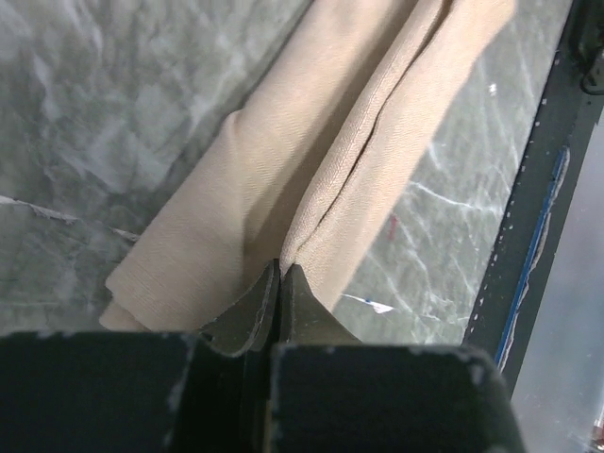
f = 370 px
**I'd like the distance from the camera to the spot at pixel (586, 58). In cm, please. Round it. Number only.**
33

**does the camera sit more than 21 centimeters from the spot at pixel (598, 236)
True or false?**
true

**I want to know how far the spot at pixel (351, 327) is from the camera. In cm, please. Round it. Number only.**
22

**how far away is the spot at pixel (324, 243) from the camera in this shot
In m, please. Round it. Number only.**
0.16

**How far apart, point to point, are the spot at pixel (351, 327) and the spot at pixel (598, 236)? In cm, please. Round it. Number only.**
42

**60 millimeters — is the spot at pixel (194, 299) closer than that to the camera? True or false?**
false

